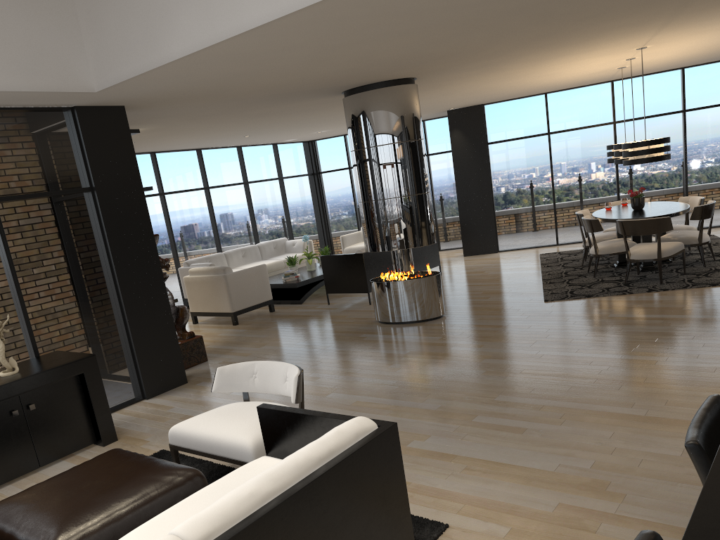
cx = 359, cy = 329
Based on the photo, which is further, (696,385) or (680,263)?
(680,263)

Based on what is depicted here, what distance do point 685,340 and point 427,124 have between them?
348 inches

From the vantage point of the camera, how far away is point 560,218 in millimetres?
11538

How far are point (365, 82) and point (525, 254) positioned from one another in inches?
220

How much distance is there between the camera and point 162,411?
5605 mm

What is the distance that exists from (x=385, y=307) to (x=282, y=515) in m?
5.52

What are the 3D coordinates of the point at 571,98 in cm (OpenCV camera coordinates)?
(373, -408, 1096)

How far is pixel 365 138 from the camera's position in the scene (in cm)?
699

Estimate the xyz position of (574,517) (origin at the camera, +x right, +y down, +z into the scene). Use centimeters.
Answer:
(104, 92, 302)

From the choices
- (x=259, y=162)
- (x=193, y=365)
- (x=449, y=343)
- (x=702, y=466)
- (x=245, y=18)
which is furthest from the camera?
(x=259, y=162)

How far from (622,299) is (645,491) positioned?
4.30m

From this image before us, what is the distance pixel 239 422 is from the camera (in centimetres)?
370

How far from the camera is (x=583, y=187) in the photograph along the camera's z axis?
37.0ft

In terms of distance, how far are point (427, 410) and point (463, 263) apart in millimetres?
7047

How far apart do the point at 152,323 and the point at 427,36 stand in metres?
3.60

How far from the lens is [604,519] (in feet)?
9.73

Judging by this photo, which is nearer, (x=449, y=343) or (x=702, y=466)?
(x=702, y=466)

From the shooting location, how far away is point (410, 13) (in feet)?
13.3

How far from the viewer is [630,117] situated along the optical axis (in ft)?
35.4

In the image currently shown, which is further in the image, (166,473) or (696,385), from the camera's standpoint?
(696,385)

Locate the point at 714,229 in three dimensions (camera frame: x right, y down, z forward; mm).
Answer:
(6099, -1721, 10693)

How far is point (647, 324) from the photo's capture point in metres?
5.92

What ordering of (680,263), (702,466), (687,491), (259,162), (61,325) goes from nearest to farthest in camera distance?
(702,466) < (687,491) < (61,325) < (680,263) < (259,162)
